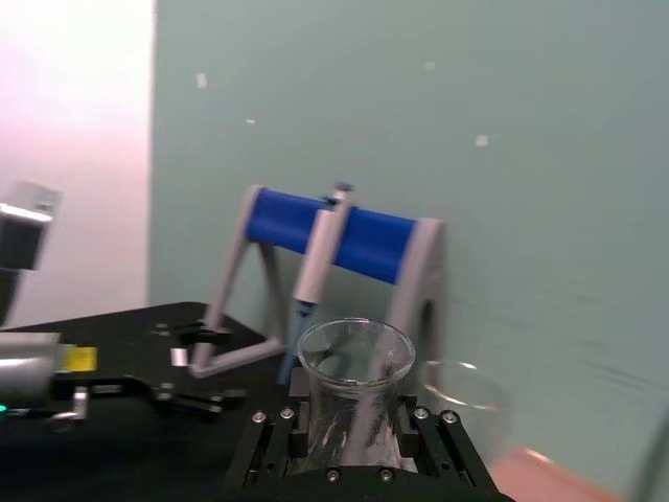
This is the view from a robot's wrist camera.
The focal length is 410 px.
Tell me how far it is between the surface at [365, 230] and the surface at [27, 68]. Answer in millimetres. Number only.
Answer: 804
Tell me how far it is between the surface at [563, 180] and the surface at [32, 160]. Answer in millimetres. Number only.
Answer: 963
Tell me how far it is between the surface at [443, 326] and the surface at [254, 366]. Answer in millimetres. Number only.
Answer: 295
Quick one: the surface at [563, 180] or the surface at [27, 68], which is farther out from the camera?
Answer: surface at [27, 68]
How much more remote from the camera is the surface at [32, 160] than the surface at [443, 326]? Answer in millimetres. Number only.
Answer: 347
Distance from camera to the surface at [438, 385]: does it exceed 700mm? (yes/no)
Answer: No.
